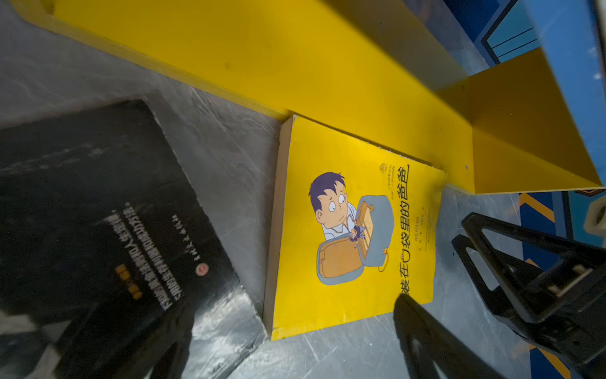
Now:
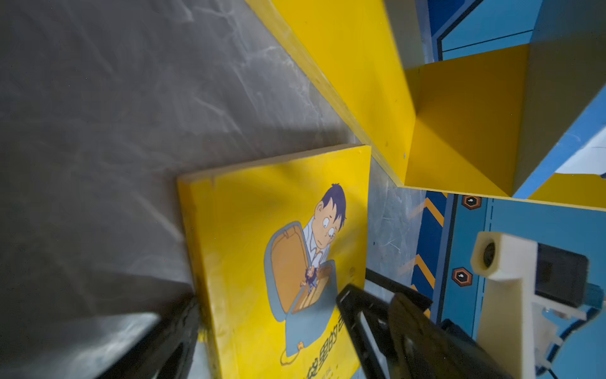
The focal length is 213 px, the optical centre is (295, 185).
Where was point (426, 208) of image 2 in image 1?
[525, 205]
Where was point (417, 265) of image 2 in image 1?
hidden
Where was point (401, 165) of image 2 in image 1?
[465, 177]
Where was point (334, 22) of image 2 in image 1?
[375, 117]
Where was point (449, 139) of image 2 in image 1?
[514, 140]
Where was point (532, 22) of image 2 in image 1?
out of view
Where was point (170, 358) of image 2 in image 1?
on the gripper
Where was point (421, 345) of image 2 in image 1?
on the gripper
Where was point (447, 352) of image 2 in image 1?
on the gripper
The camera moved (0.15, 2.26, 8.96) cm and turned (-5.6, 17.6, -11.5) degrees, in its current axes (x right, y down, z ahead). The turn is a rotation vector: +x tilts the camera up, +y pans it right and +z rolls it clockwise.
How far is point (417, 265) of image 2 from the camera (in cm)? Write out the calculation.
In image 1: hidden, so can't triangulate
Depth by eye ≈ 63.0 cm
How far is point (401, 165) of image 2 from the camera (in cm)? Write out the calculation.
In image 1: (465, 177)
Lens distortion: small
Without the rotation = (465, 177) rotated by (5.6, -17.6, 11.5) degrees = (378, 182)
Disparity in x = 378 - 401 = -23 px
Pixels from centre = 378 - 295 = 83 px
Depth = (focal length × move right - pixels from centre × move ahead) / disparity = (213 × 0.15 - 83 × 8.96) / (-23) = (31.95 - 743.68) / (-23) = -711.73 / (-23) = 30.9 cm
